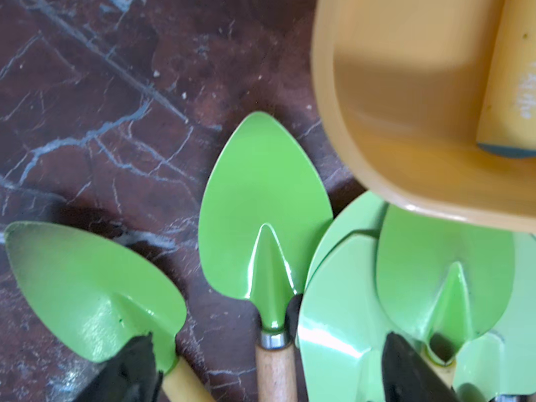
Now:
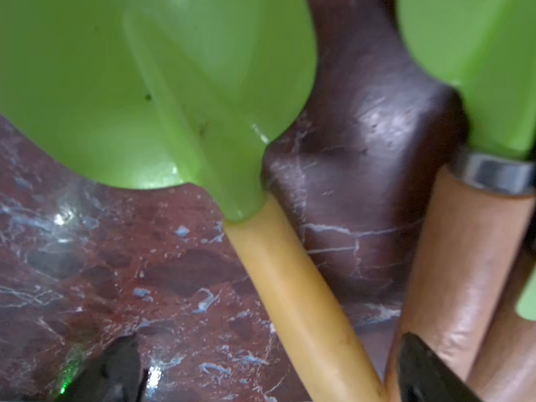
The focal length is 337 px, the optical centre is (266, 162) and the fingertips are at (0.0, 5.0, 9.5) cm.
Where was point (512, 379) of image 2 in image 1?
out of view
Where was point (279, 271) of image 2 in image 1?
[186, 400]
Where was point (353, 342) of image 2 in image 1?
out of view
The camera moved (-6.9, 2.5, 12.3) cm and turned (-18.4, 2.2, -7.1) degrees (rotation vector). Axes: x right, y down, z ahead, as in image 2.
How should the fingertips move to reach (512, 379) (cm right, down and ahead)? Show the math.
Same point in image 1: out of view, so can't triangulate
Depth ≈ 11.3 cm
Right of the camera ≈ 8.3 cm
Down from the camera ≈ 6.8 cm
Offset = (right, down, depth) - fingertips = (8.3, 6.8, 11.3) - (0.0, 5.0, 9.5) = (8.3, 1.8, 1.8) cm
Between the fingers? no
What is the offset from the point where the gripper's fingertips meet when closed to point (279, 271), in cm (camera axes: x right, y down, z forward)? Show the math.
Same point in image 1: (186, 400)
Lens distortion: small
Corrected for the turn = (186, 400) rotated by (18.4, -2.2, 7.1) degrees = (166, 255)
Disparity in x = 166 - 279 = -113 px
Pixels from centre = 166 - 266 = -100 px
Depth = (focal length * move right - pixels from centre * move ahead) / disparity = (337 * (-6.9) - (-100) * 12.3) / (-113) = (-2325.3 - (-1230)) / (-113) = -1095.3 / (-113) = 9.7 cm
Right of the camera ≈ 0.4 cm
Down from the camera ≈ 2.9 cm
Offset = (right, down, depth) - fingertips = (0.4, 2.9, 9.7) - (0.0, 5.0, 9.5) = (0.4, -2.1, 0.2) cm
Between the fingers? maybe
